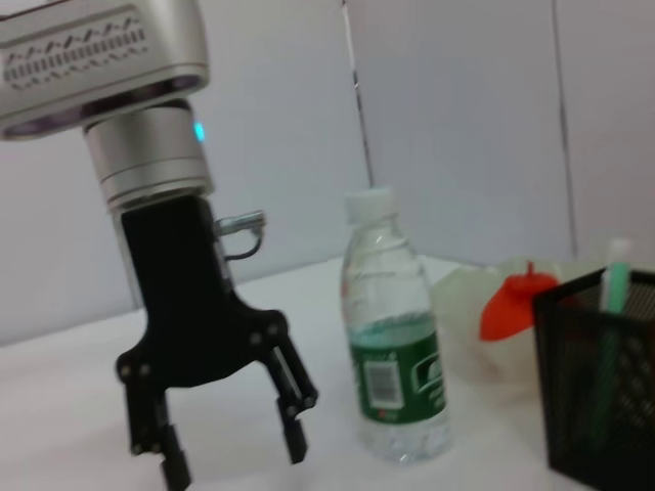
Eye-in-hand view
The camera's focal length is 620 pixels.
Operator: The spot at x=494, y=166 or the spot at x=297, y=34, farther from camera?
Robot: spot at x=297, y=34
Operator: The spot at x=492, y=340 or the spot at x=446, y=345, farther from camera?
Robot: spot at x=446, y=345
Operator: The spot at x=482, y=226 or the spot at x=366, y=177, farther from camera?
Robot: spot at x=366, y=177
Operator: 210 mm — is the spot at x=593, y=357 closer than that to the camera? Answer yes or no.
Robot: No
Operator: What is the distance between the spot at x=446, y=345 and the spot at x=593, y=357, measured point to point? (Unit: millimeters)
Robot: 260
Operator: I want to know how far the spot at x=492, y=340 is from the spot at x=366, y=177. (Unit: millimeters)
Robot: 549
